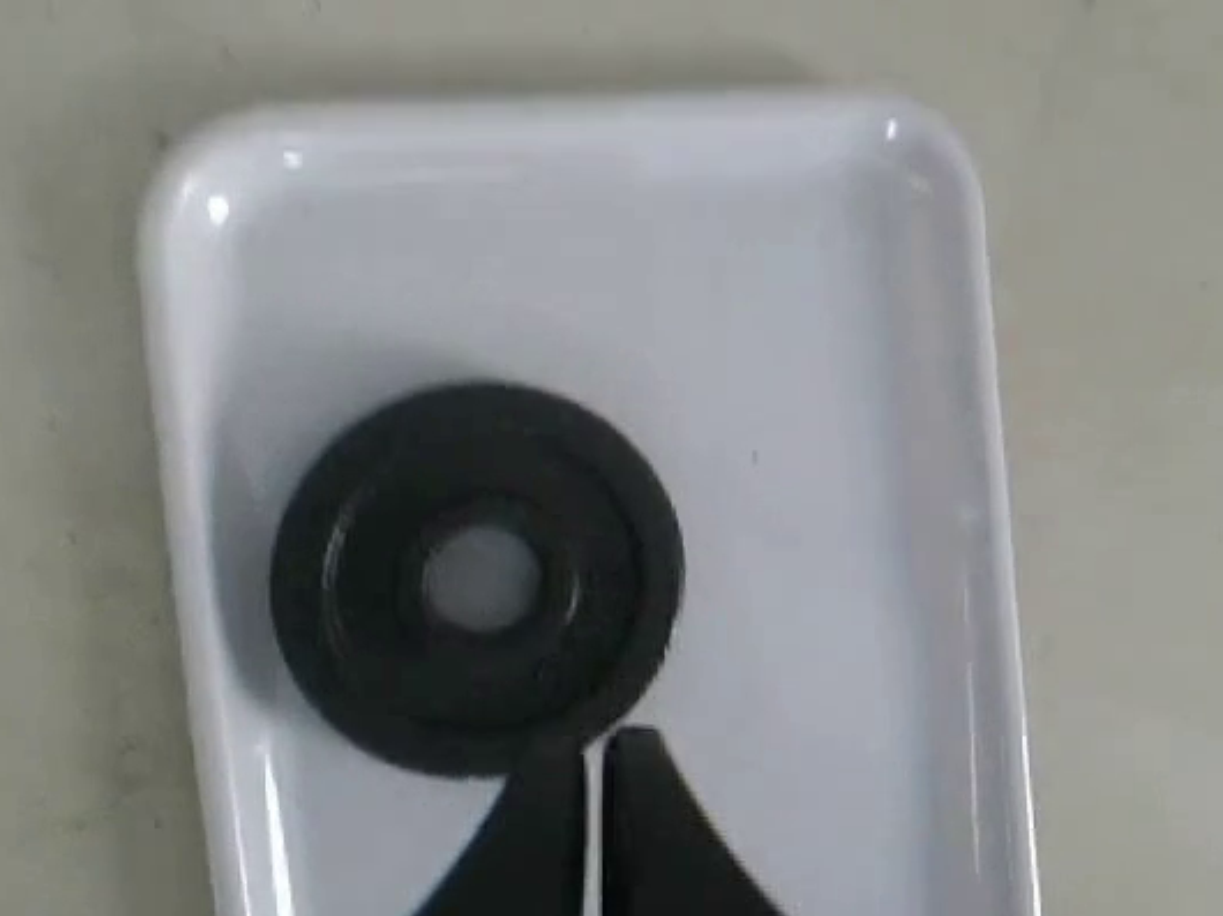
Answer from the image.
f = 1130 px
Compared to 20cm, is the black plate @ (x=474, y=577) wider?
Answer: no
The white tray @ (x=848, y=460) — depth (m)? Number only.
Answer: 0.279
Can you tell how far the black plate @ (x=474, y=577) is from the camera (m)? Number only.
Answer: 0.256
